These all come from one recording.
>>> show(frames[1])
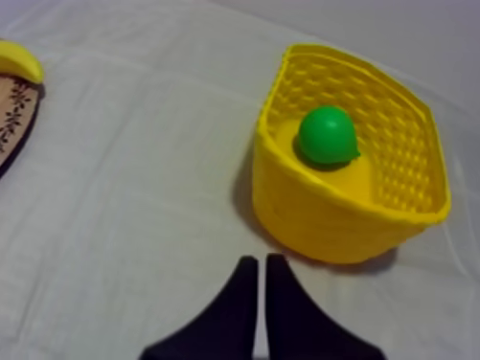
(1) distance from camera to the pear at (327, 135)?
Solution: About 38.1 centimetres.
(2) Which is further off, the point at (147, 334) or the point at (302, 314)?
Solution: The point at (147, 334).
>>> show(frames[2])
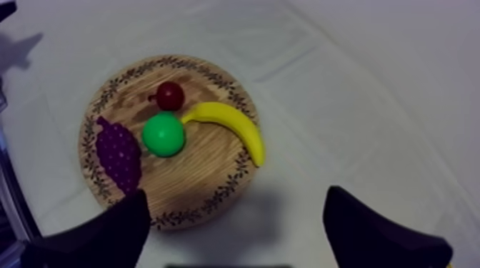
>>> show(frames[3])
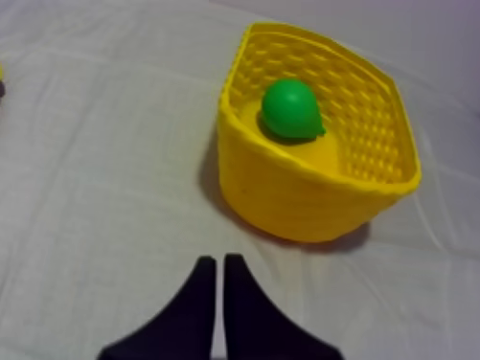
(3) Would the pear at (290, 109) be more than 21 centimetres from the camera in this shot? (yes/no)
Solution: Yes.
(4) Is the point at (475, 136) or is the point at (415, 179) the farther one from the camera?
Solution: The point at (475, 136).
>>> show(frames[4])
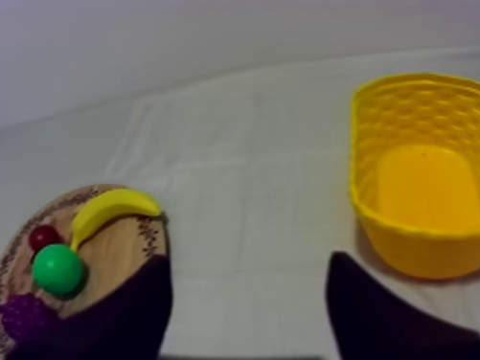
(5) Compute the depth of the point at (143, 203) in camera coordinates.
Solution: About 45.0 centimetres.
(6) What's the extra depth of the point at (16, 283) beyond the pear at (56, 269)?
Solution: About 6.2 centimetres.
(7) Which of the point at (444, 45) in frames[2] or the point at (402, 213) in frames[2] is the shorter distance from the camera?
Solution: The point at (444, 45) in frames[2].
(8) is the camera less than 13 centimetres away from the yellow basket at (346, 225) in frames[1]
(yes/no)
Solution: No.
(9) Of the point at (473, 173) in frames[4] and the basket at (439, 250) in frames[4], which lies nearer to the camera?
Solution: The basket at (439, 250) in frames[4].
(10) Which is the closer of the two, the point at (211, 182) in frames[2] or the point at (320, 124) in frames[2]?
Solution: The point at (211, 182) in frames[2].
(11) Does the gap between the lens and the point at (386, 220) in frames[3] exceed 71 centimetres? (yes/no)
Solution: No.
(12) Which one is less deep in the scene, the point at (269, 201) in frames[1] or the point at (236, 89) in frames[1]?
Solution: The point at (269, 201) in frames[1].
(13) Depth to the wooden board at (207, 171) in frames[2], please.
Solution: About 42.4 centimetres.
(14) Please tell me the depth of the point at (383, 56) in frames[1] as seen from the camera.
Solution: About 63.9 centimetres.
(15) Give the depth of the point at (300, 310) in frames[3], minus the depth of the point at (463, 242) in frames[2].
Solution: -15.4 centimetres.
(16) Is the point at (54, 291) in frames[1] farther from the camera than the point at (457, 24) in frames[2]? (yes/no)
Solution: No.
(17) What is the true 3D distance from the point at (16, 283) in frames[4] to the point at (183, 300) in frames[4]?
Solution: About 26.9 centimetres.
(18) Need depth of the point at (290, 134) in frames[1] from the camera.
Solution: About 42.5 centimetres.
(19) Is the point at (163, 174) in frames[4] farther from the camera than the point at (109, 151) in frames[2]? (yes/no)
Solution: Yes.
